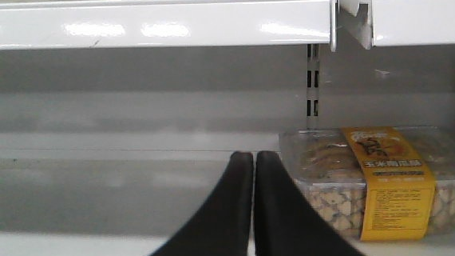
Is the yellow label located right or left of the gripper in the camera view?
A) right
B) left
A
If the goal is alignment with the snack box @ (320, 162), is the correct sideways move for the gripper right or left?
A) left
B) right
B
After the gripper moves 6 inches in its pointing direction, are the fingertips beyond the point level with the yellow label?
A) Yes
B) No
B
